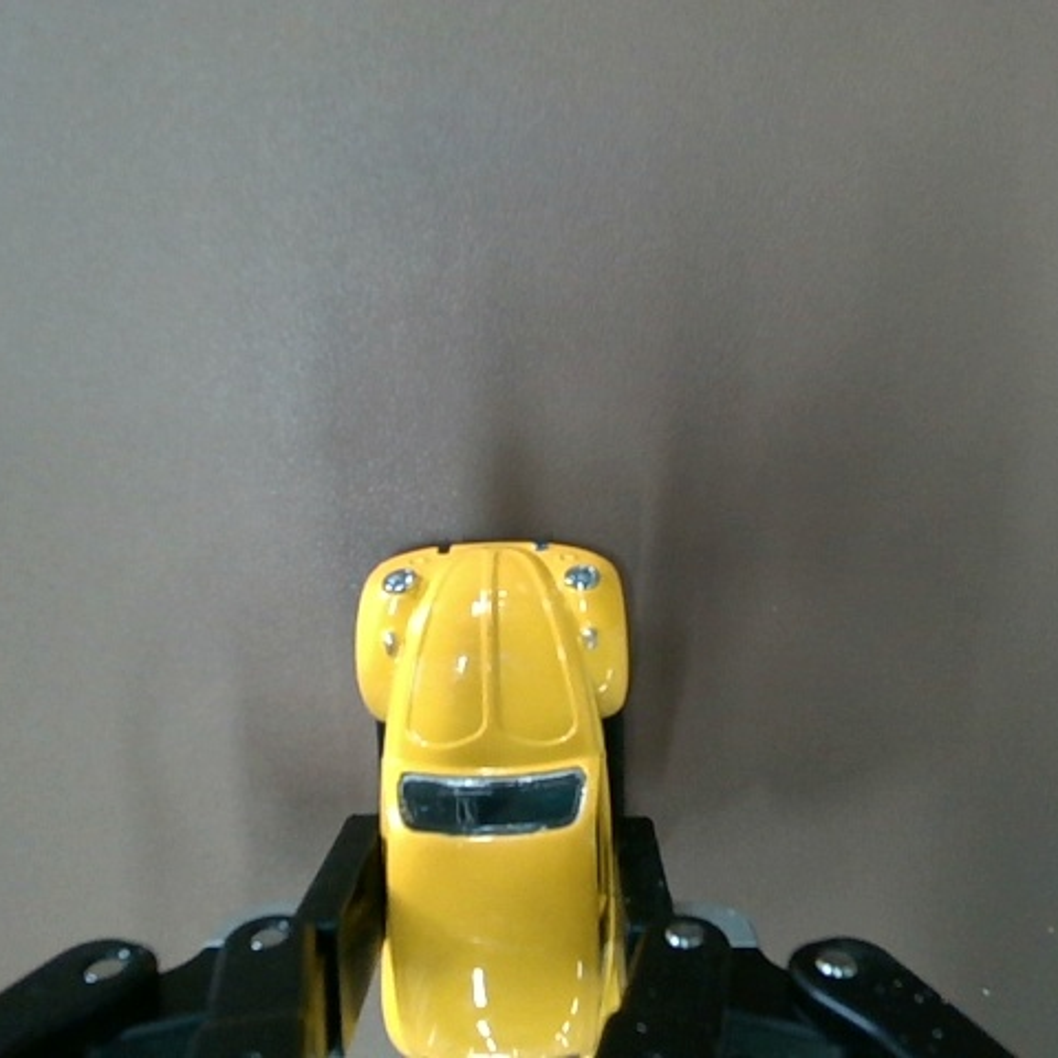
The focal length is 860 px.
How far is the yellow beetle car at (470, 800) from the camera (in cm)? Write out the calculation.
Actual span ≈ 3.7 cm
Opposite edges: (380, 800), (609, 800)
Span in pixels = 609 - 380 = 229 px
Distance = focal length × actual span / span in pixels = 860 × 3.7 / 229 = 13.9 cm
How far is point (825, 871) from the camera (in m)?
0.173
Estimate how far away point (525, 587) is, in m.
0.145
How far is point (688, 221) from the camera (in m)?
0.156
